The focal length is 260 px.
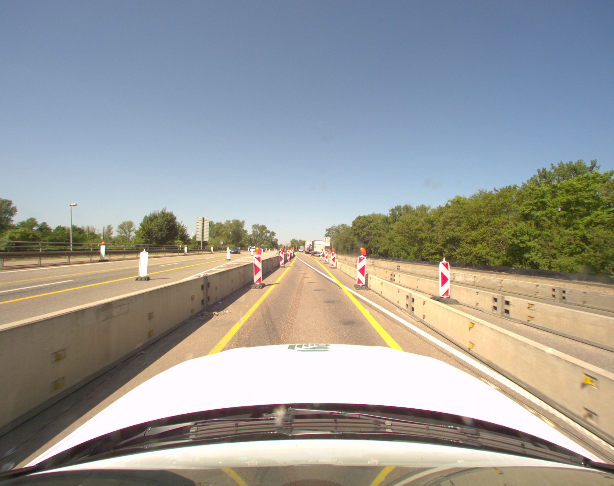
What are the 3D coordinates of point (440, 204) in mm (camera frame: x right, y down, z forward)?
(18465, -5255, 35898)

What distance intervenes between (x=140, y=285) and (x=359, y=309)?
8.46 m

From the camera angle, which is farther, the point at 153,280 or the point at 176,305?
the point at 153,280

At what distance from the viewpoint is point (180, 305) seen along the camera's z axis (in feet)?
16.3

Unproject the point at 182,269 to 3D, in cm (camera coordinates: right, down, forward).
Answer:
(-804, 169, 1655)

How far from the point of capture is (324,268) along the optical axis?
19046 mm

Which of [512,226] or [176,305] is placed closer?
[176,305]

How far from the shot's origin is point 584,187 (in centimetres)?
1933

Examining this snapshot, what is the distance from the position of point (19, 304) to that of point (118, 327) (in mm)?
5481

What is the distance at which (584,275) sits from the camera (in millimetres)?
16326

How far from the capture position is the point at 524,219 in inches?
898

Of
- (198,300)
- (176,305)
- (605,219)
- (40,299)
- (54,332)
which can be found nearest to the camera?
(54,332)

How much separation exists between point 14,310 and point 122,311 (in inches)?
184

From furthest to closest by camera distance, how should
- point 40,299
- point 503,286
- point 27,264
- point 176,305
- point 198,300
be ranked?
point 27,264 > point 503,286 > point 40,299 > point 198,300 > point 176,305

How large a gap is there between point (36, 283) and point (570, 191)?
32.5 metres

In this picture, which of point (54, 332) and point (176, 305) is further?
point (176, 305)

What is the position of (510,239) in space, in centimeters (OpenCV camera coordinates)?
(1664, -24, 2124)

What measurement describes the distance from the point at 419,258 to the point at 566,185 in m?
18.5

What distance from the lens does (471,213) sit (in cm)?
2736

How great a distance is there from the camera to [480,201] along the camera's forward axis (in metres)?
27.0

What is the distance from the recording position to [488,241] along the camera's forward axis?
27.8 meters

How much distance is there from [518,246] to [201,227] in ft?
180

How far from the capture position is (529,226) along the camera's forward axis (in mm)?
20165
